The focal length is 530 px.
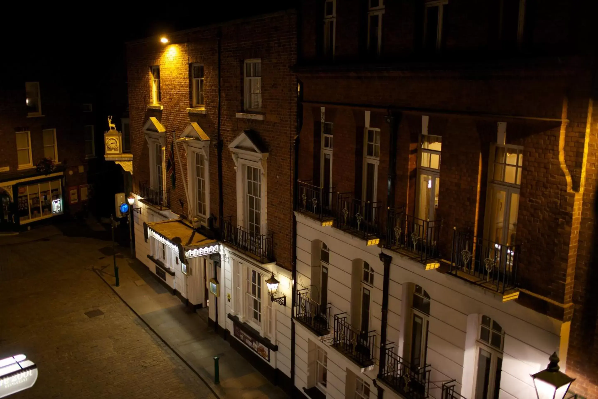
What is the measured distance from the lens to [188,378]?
16406 millimetres

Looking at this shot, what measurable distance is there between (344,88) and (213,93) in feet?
23.1

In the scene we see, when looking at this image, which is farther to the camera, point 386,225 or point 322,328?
point 322,328

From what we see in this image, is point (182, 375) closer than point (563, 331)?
No

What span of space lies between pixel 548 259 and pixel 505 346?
174cm

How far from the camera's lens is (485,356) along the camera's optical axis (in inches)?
380

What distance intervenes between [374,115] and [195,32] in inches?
382

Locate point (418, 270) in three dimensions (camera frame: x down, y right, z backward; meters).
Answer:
(1.41, 2.38, -10.44)

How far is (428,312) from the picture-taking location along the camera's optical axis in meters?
10.7

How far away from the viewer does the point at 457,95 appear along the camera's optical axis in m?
9.29

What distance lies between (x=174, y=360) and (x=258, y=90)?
9.21m

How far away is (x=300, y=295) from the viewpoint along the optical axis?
1427 centimetres

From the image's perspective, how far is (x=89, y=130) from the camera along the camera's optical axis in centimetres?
3469

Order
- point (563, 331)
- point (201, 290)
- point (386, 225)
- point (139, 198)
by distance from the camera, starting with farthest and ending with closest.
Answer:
1. point (139, 198)
2. point (201, 290)
3. point (386, 225)
4. point (563, 331)

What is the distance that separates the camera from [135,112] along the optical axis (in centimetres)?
2402

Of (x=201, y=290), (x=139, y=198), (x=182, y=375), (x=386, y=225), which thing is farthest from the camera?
(x=139, y=198)

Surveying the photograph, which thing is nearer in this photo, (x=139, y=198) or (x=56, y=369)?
(x=56, y=369)

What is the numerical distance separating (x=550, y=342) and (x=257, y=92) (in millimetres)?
10689

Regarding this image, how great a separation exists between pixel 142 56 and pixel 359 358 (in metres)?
16.6

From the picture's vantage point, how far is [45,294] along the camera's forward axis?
73.2 ft

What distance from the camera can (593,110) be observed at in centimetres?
746

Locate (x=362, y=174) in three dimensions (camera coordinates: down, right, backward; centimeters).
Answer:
(-57, 145, -1215)

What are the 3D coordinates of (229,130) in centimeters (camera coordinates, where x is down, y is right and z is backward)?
(-223, -224, -1705)
